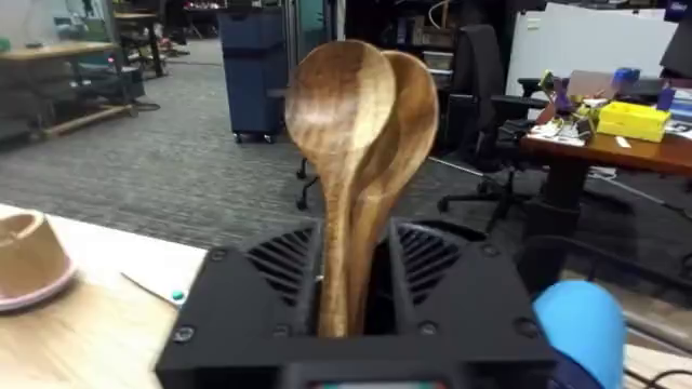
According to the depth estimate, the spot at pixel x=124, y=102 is 12.8 feet from the camera.
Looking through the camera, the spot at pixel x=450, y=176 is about 10.3 feet away.
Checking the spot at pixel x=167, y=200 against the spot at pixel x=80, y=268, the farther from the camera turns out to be the spot at pixel x=167, y=200.
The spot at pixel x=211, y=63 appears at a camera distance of 21.8 feet.
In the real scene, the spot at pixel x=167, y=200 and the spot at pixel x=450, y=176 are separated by 6.8 feet, point to point.
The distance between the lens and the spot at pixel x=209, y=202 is 8.3 feet.
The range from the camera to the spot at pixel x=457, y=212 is 8.6 feet.
